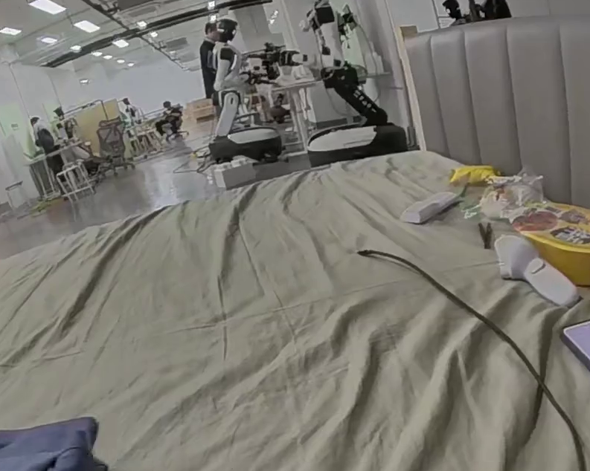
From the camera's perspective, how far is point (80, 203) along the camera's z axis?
16.301 feet

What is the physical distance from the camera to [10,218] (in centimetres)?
551.8

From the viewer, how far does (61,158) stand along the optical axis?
5.684 metres

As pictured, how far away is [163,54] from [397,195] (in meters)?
7.164

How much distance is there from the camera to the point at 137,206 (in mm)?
3949

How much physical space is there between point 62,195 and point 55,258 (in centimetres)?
544.9

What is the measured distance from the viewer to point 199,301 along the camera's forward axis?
58.3 centimetres

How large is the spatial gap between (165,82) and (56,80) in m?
1.943

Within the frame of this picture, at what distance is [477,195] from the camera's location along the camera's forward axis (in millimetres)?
832

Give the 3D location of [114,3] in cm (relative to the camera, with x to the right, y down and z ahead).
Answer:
(-279.9, -444.8, 669.8)

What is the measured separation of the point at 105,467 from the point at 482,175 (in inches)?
35.11

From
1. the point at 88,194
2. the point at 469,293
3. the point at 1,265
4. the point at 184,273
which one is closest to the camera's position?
the point at 469,293

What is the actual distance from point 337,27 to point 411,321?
2706 mm

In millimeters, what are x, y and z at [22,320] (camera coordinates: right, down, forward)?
(-478, 131, 628)

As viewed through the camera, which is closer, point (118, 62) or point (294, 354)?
point (294, 354)

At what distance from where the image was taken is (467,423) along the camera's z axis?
316mm

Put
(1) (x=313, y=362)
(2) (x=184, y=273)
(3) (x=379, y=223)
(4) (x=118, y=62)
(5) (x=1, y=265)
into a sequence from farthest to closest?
(4) (x=118, y=62)
(5) (x=1, y=265)
(3) (x=379, y=223)
(2) (x=184, y=273)
(1) (x=313, y=362)

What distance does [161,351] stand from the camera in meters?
0.472

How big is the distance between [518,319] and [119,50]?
784.9 cm

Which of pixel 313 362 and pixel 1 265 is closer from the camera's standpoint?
pixel 313 362

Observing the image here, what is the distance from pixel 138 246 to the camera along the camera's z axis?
0.885 m

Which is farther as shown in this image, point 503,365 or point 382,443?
point 503,365

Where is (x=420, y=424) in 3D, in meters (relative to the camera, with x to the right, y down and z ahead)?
(0.111, 0.145, 0.320)
